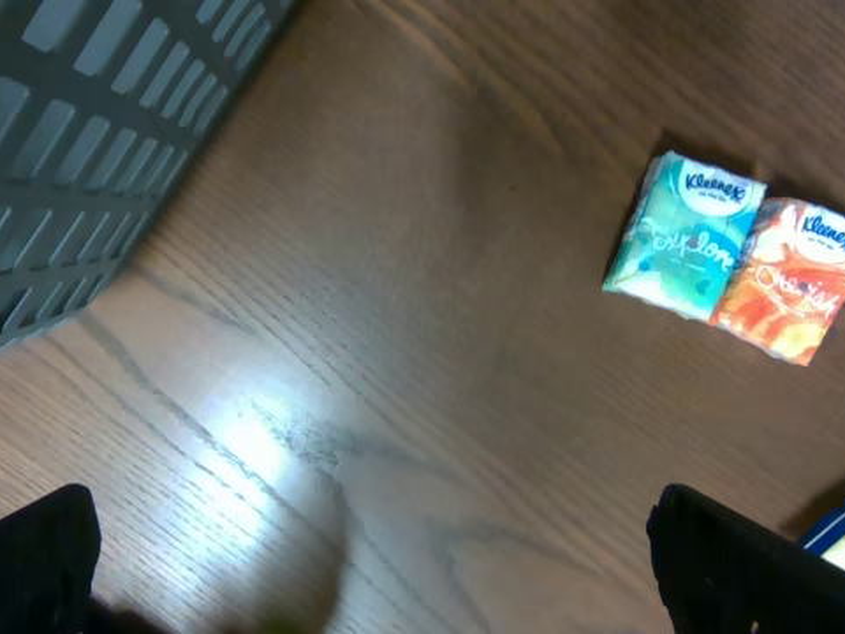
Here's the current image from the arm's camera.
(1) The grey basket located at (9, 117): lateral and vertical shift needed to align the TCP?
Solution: 96 millimetres left, then 54 millimetres up
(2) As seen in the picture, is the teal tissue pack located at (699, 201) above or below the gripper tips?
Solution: Above
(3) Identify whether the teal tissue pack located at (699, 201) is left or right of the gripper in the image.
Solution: Right
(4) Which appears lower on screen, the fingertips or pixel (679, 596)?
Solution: Pixel (679, 596)
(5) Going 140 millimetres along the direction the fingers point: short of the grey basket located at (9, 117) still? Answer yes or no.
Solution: No
